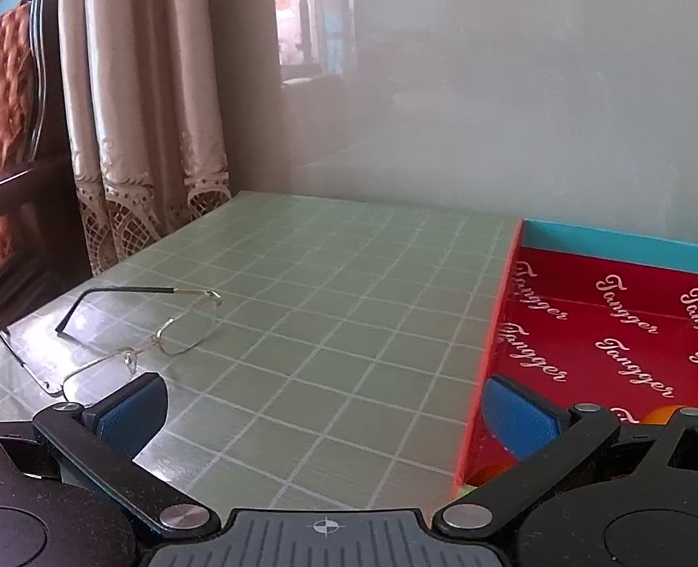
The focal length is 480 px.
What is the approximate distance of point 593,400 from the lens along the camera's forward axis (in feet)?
0.772

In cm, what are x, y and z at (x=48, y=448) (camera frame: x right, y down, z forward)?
(-5.8, 3.3, 7.8)

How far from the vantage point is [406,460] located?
213 mm

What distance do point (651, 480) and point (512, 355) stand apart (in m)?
0.218

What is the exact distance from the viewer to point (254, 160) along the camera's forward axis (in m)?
0.640

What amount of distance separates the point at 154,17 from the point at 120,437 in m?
0.593

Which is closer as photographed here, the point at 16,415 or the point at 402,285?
the point at 16,415

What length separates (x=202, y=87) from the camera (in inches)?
21.61

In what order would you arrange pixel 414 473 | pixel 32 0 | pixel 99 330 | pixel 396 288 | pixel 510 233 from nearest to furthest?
pixel 414 473, pixel 99 330, pixel 396 288, pixel 510 233, pixel 32 0

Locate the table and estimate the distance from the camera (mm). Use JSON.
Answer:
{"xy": [327, 280], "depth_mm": 376}

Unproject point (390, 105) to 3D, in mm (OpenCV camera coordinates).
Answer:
(49, -203, 528)

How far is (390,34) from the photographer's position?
0.490 m

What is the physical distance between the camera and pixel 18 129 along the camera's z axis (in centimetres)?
59.0

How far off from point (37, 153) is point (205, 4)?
0.340m

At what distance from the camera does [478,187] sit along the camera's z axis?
0.523 metres

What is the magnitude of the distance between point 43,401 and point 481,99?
0.486 meters

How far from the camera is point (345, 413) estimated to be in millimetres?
243

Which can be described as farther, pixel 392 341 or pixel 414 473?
pixel 392 341
